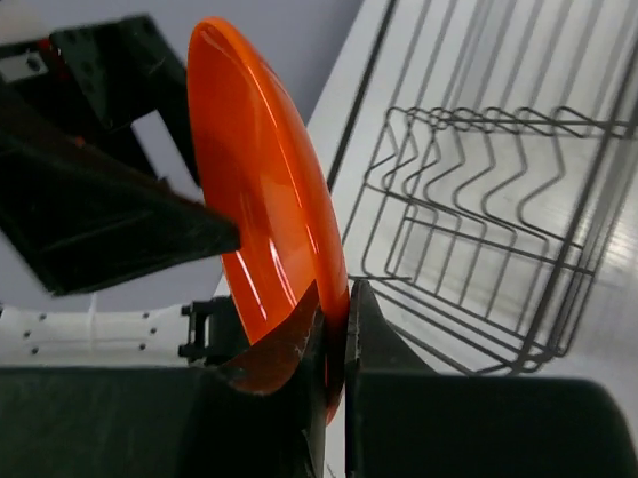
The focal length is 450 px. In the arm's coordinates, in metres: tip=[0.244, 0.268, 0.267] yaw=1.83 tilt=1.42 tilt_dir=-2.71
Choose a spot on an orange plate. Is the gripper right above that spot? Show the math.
Orange plate: pixel (262, 178)
Going straight down, the gripper lands at: (633, 379)
Gap right in the picture: about -0.030 m
Gap up in the picture: about 0.055 m
Picture right, in the arm's axes = (cos(yaw), sin(yaw)) = (cos(1.83), sin(1.83)) = (-0.256, 0.967)
Picture up, in the arm's axes = (-sin(yaw), cos(yaw)) = (-0.967, -0.256)
Move = gap right * picture right + gap up * picture up = -0.030 * (-0.256, 0.967) + 0.055 * (-0.967, -0.256) = (-0.046, -0.043) m
New position = tip + move = (0.244, 0.268) + (-0.046, -0.043) = (0.198, 0.225) m
Length of the move = sqrt((-0.046)^2 + (-0.043)^2) = 0.063 m
Lined up (within 0.02 m)? 0.063 >= 0.02, so no
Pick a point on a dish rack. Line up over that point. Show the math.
Dish rack: pixel (516, 120)
Going straight down, the gripper lands at: (633, 379)
Gap right in the picture: about -0.033 m
Gap up in the picture: about 0.233 m
Picture right, in the arm's axes = (cos(yaw), sin(yaw)) = (cos(1.83), sin(1.83)) = (-0.256, 0.967)
Picture up, in the arm's axes = (-sin(yaw), cos(yaw)) = (-0.967, -0.256)
Move = gap right * picture right + gap up * picture up = -0.033 * (-0.256, 0.967) + 0.233 * (-0.967, -0.256) = (-0.217, -0.092) m
New position = tip + move = (0.244, 0.268) + (-0.217, -0.092) = (0.027, 0.176) m
Length of the move = sqrt((-0.217)^2 + (-0.092)^2) = 0.236 m
Lined up before moving (within 0.02 m)? 0.236 >= 0.02, so no
